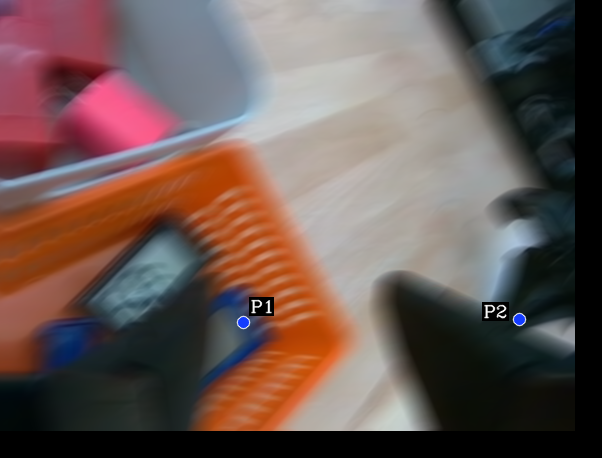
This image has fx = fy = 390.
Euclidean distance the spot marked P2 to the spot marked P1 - 0.295 m
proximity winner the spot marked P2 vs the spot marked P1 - the spot marked P1
